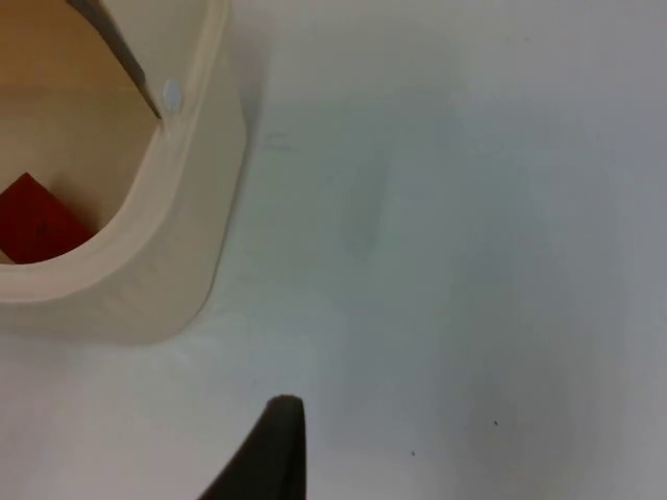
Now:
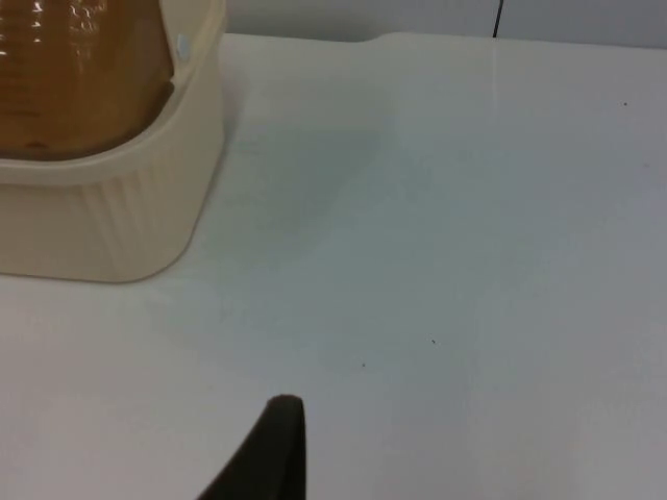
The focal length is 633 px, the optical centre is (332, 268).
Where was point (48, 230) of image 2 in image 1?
[50, 316]
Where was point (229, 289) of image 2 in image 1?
[261, 345]
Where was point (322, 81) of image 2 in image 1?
[361, 32]
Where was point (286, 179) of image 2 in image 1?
[320, 187]
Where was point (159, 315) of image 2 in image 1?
[187, 381]
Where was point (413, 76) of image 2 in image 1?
[476, 16]
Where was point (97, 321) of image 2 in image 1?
[121, 390]
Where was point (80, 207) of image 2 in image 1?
[77, 308]
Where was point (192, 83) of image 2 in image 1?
[191, 136]
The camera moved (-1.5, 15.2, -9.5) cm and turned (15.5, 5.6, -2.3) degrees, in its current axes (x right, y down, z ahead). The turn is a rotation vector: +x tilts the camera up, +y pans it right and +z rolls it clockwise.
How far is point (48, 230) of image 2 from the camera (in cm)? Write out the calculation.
In image 1: (50, 316)
Lens distortion: small
Corrected for the turn = (50, 316) rotated by (-15.5, -5.6, 2.3) degrees = (-53, 490)
Disparity in y = 490 - 230 = 260 px
Pixels from centre = 490 - 268 = 222 px
Depth = (focal length * move down - pixels from centre * move ahead) / disparity = (633 * 15.2 - 222 * (-9.5)) / 260 = (9621.6 - (-2109)) / 260 = 11730.6 / 260 = 45.1 cm
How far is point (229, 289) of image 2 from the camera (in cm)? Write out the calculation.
In image 1: (261, 345)
Lens distortion: small
Corrected for the turn = (261, 345) rotated by (-15.5, -5.6, 2.3) degrees = (182, 528)
Disparity in y = 528 - 289 = 239 px
Pixels from centre = 528 - 268 = 260 px
Depth = (focal length * move down - pixels from centre * move ahead) / disparity = (633 * 15.2 - 260 * (-9.5)) / 239 = (9621.6 - (-2470)) / 239 = 12091.6 / 239 = 50.6 cm
